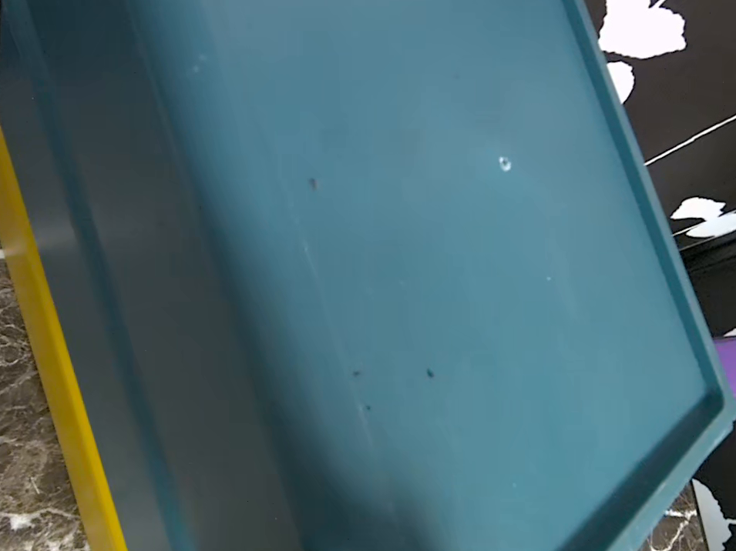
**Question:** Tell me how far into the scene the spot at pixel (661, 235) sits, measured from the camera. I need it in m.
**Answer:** Roughly 0.199 meters

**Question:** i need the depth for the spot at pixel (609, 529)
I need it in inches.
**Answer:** Roughly 5.1 inches

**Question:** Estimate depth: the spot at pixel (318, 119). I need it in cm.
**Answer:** Roughly 11.5 centimeters

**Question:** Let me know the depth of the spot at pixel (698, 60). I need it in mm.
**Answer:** Roughly 385 millimeters

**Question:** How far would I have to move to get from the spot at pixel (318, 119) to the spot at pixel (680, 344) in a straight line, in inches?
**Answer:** Roughly 6.2 inches

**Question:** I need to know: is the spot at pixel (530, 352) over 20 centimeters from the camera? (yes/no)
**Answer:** No

